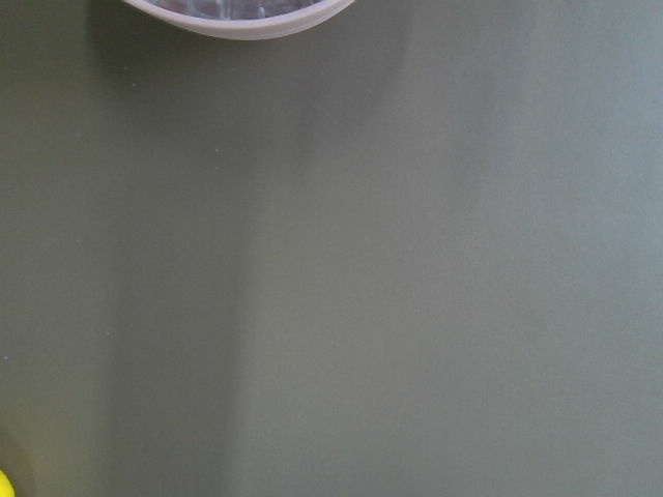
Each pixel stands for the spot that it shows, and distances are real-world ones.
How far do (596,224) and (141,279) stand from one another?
0.305 meters

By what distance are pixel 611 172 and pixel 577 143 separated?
0.030 meters

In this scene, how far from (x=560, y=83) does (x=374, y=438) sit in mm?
267

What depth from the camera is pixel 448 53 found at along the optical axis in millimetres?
309

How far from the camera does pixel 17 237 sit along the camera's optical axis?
31.7 centimetres

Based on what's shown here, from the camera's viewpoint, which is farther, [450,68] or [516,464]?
[516,464]

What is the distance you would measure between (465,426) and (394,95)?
0.228 meters

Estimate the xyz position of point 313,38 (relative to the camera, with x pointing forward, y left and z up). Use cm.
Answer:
(30.7, 1.2, 13.4)

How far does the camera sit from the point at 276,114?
1.022 ft

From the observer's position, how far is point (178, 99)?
1.018 ft

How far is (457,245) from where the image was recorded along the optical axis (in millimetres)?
319

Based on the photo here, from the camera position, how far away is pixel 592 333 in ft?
1.063

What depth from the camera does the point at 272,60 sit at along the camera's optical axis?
30.8 cm

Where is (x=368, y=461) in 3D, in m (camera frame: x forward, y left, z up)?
(0.331, -0.025, -0.148)

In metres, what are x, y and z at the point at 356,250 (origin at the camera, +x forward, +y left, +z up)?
(0.319, -0.016, -0.002)

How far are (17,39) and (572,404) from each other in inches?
17.34

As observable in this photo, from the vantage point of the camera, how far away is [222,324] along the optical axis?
323mm

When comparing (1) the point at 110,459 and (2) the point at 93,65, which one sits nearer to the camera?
(2) the point at 93,65

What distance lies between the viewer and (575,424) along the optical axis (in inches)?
12.95

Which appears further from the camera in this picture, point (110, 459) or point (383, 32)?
point (110, 459)

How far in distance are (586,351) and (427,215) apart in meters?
0.143
